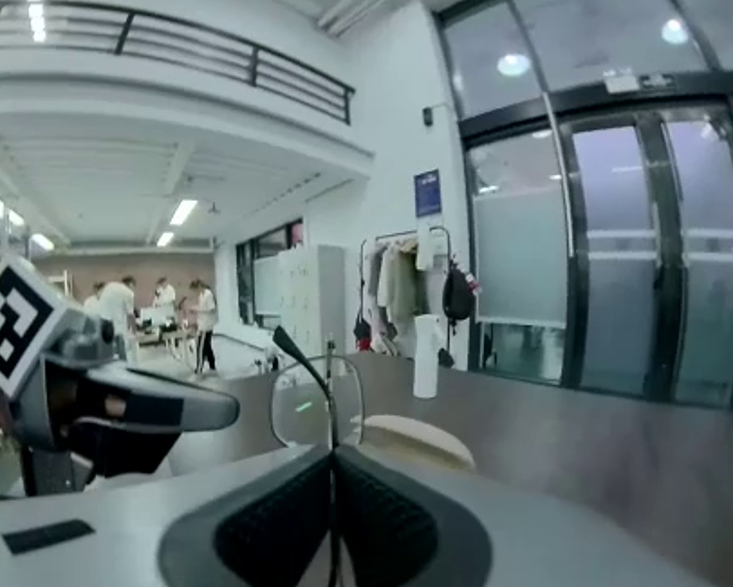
Q: Does the camera see the surface at <242, 340> at a greater distance than the surface at <423, 266>?
A: Yes
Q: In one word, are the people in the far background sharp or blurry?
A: Blurry
Q: How far off is the point at <423, 441> from whoever took this picture? (Unit: m)
A: 0.30 meters
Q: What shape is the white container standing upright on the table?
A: It is a tall, slim cylinder.
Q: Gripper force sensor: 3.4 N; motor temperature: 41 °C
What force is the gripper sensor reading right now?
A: The gripper force sensor reads 3.4 N.
Q: how far is it the surface at <242, 340> to the point at <423, 441>
(Unit: m)
A: 5.98 meters
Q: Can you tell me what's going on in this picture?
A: A robot gripper holds a pair of glasses above a table in a bright, high-ceilinged room, with a clothes rack, tall glass doors and several people in the background.
